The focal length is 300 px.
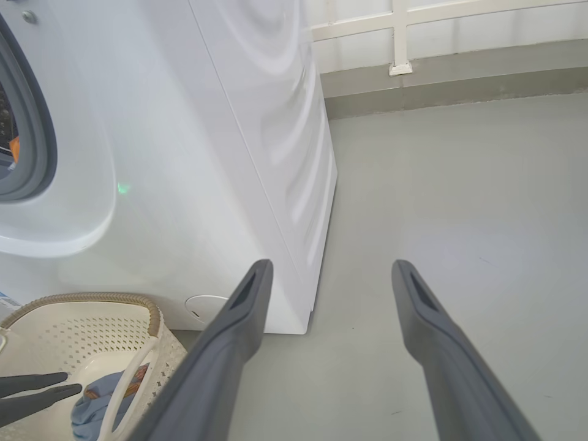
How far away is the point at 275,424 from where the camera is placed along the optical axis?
14.02 inches

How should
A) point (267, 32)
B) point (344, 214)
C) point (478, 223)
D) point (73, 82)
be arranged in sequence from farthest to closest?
1. point (344, 214)
2. point (478, 223)
3. point (267, 32)
4. point (73, 82)

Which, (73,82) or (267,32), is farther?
(267,32)

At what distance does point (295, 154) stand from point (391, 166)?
0.361 metres

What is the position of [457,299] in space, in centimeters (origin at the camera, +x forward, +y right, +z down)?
(39.9, 23.3, 11.2)

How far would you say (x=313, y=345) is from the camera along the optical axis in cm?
41.4

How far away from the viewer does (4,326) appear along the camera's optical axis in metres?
0.438

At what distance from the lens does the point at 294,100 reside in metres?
0.403

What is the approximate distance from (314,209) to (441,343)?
414mm

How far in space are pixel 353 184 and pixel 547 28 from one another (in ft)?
2.584

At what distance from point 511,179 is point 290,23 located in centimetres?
49.1

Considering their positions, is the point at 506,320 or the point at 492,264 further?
the point at 492,264

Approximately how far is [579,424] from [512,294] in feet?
0.524

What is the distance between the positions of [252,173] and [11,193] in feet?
0.915

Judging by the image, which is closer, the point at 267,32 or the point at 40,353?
the point at 267,32

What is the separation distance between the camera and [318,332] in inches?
16.83

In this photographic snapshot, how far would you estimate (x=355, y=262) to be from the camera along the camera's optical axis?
0.503 meters

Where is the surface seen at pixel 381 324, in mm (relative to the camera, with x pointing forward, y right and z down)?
(407, 124, 147)

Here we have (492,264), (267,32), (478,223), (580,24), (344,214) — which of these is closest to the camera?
(267,32)

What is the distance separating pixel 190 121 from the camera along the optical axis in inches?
8.49

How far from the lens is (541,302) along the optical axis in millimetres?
359

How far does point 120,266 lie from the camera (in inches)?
14.78

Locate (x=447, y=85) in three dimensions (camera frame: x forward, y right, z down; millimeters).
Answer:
(777, 424, -372)
